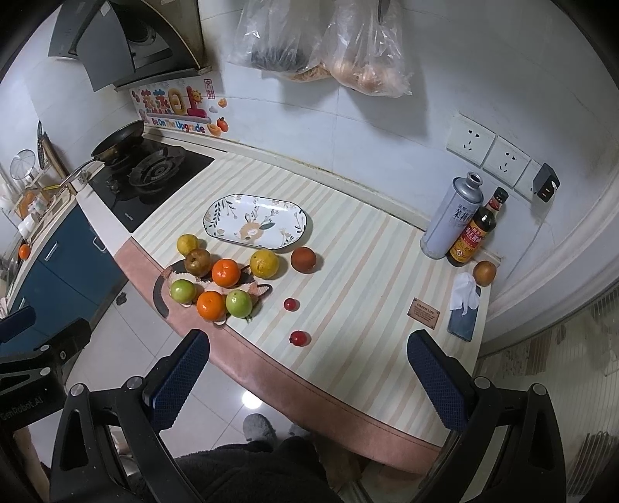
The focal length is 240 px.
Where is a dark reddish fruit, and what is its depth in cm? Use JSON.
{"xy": [304, 260], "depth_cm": 50.3}
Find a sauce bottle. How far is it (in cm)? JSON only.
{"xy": [474, 236], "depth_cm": 44.6}
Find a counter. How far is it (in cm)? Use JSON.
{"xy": [368, 252], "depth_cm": 56.7}
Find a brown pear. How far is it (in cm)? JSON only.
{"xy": [197, 262], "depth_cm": 49.0}
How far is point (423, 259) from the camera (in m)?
0.557
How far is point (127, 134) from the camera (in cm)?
82.6
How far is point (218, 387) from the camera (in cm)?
106.4
